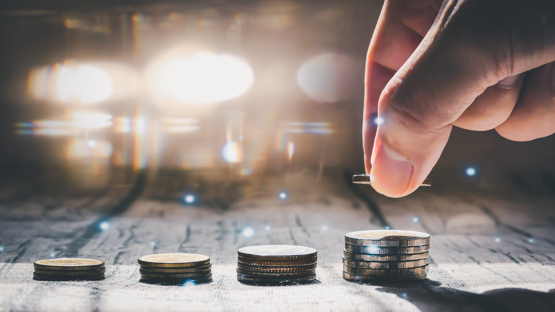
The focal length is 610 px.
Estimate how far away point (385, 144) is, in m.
0.173
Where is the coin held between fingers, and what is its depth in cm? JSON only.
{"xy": [368, 181], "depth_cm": 19.6}
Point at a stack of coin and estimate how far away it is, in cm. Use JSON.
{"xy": [385, 255], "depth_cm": 18.1}
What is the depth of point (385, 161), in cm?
17.7
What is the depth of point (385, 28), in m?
0.193
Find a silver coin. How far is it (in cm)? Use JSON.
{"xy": [387, 238], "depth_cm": 18.5}
